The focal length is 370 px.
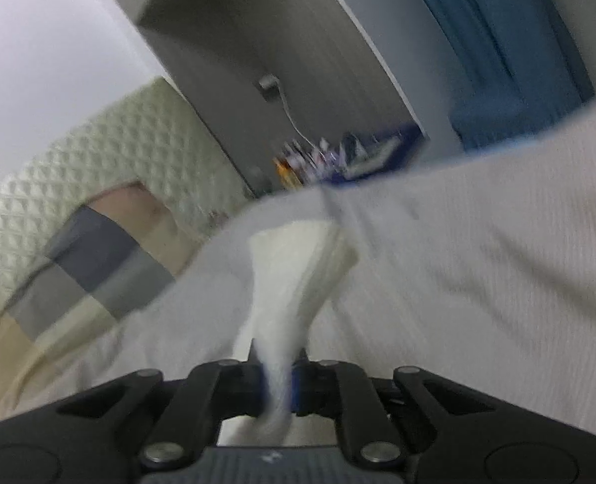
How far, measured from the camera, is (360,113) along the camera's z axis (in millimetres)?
1192

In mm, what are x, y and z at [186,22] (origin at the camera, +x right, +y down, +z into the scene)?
(-380, -786, 1100)

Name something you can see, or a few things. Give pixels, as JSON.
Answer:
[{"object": "white sleeve cuff", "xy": [297, 268]}]

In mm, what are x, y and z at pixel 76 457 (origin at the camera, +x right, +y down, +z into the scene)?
(-36, 36, 46)

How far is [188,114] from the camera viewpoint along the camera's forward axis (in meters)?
1.043

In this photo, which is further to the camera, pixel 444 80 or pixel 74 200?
pixel 444 80

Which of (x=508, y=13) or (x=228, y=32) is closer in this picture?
(x=508, y=13)

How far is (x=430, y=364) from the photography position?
0.704ft

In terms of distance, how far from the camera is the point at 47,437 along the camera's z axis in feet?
0.158

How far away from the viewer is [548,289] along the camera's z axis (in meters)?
0.176

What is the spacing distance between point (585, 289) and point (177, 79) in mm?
1196

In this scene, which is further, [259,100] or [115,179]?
[259,100]

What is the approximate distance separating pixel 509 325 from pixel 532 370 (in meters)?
0.036

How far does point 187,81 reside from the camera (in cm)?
108.6

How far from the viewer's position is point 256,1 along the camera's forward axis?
1.088 m

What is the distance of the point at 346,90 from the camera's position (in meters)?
1.164

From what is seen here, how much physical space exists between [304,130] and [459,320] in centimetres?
122.7

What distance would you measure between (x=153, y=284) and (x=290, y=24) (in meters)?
0.942
